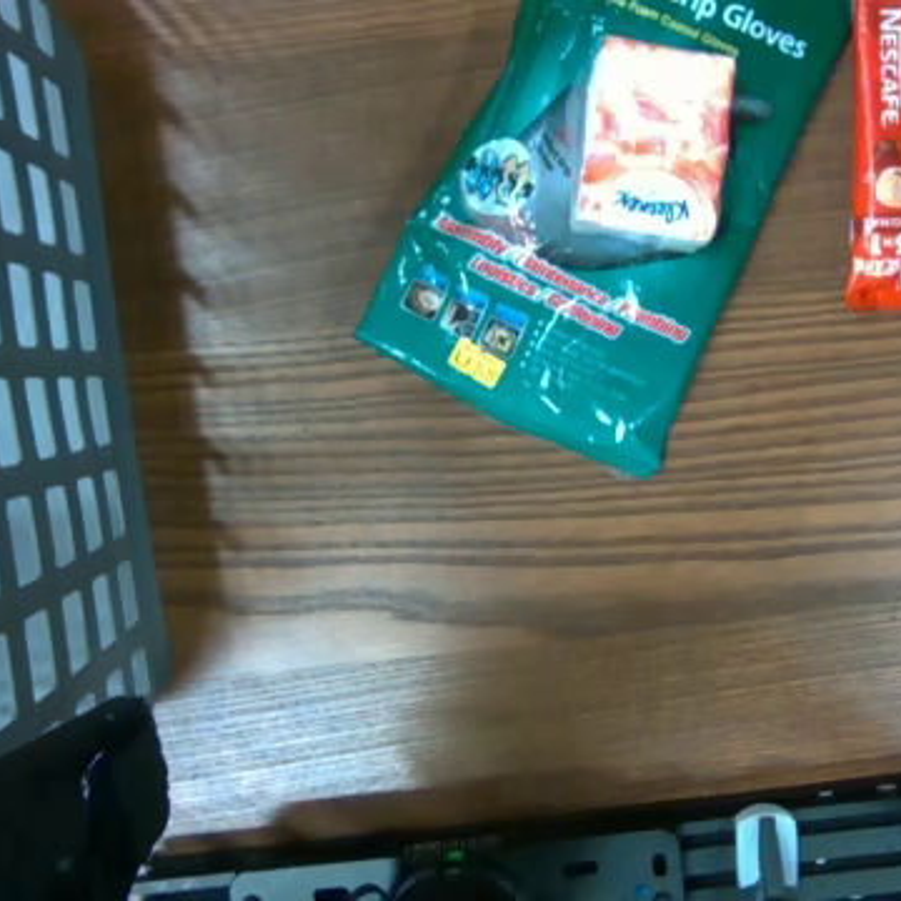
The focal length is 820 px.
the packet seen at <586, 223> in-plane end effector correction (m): right by 0.012, up by 0.014
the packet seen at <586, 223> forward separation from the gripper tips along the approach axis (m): 0.247
